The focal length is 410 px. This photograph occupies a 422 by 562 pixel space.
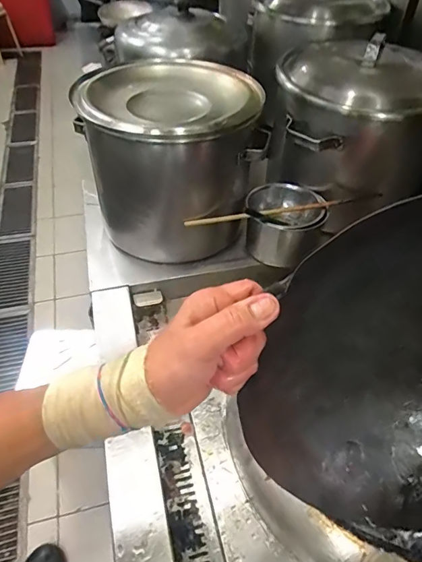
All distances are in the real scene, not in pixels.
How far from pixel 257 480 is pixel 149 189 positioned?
0.579 metres

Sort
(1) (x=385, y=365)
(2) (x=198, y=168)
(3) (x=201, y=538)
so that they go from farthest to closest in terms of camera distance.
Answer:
(2) (x=198, y=168) > (3) (x=201, y=538) > (1) (x=385, y=365)

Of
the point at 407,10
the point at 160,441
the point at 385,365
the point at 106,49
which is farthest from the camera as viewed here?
the point at 106,49

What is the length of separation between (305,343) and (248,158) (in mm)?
488

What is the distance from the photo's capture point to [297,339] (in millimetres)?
435

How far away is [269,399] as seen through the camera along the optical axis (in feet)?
1.471

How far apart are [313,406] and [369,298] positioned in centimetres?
16.0

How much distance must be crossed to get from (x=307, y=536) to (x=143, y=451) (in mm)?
268

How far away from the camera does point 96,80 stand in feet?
2.871

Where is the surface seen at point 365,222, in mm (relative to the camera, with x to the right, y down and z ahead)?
(120, -45, 321)

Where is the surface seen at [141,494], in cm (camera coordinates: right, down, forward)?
(-10.2, 31.6, 61.1)

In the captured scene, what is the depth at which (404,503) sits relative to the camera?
52.5 centimetres

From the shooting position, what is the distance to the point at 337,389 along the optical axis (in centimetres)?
51.0

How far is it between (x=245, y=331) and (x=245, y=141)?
1.827ft

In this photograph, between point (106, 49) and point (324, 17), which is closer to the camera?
point (324, 17)

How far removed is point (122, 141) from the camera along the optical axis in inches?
29.28

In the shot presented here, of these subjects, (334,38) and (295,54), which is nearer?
(295,54)

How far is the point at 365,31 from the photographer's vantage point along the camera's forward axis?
1.080 m

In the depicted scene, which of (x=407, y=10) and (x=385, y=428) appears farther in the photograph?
(x=407, y=10)

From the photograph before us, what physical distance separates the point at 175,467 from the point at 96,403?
0.423 m

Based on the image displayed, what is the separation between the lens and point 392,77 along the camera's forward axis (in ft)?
2.938

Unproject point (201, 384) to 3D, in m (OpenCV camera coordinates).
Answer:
(-0.008, 0.080, 0.319)

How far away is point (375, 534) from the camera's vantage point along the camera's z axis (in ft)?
1.720
